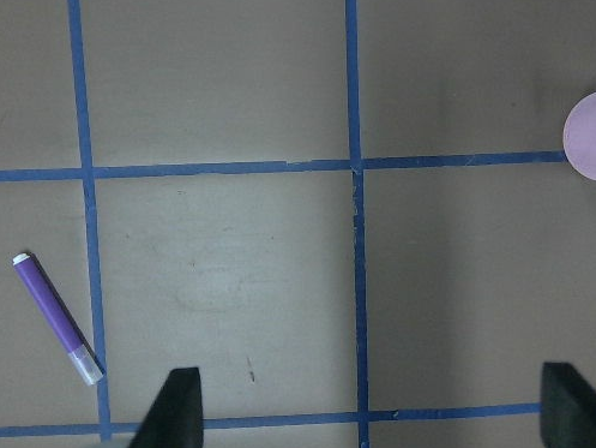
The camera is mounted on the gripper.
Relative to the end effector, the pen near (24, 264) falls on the left.
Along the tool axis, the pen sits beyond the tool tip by 33 cm.
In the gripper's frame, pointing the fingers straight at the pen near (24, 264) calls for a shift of 28 cm to the left and 6 cm down.
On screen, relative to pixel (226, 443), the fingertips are higher.
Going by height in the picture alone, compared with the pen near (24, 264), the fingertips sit lower.
